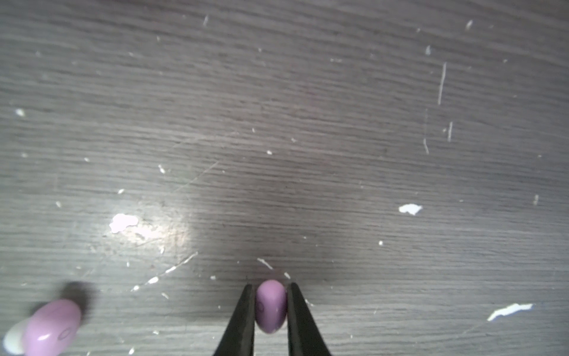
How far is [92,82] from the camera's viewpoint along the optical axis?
0.072 metres

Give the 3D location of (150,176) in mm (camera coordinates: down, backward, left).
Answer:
(-1, -82, 51)

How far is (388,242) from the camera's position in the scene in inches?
4.16

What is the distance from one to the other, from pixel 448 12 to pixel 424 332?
6.37 inches

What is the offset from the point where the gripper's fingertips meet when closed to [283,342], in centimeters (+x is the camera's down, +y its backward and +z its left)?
(3.3, -1.5, -0.4)

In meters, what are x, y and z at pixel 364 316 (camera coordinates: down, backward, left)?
(0.073, -0.114, -0.052)

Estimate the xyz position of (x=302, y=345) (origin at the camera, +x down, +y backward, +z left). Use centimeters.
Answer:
(5.1, -6.6, -1.0)

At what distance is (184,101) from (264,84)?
0.032 meters

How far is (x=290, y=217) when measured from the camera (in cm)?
9.5

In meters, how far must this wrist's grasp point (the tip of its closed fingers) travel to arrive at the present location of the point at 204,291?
0.034

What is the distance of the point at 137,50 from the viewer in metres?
0.072

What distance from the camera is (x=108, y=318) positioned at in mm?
92

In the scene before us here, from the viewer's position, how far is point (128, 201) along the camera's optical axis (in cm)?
8.3

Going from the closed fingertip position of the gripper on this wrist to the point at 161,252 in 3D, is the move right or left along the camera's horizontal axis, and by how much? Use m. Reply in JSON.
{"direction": "left", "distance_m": 0.051}

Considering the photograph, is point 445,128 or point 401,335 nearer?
point 445,128

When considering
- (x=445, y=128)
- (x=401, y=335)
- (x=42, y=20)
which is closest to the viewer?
(x=42, y=20)

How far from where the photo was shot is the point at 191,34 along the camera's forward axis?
0.242 ft

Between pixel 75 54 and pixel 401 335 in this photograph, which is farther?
pixel 401 335

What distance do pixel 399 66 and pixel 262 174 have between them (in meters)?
0.075

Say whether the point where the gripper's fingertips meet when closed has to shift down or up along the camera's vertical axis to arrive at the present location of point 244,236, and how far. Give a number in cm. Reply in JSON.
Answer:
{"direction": "up", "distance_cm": 2.6}

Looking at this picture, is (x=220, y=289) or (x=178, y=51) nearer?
(x=178, y=51)

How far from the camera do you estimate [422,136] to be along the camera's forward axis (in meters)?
0.096

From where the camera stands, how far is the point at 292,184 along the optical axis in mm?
91

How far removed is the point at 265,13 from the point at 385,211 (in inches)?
3.89

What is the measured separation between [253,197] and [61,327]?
3.52 inches

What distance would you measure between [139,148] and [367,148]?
0.098 metres

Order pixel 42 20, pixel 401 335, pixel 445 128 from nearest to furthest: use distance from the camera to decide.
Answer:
pixel 42 20 < pixel 445 128 < pixel 401 335
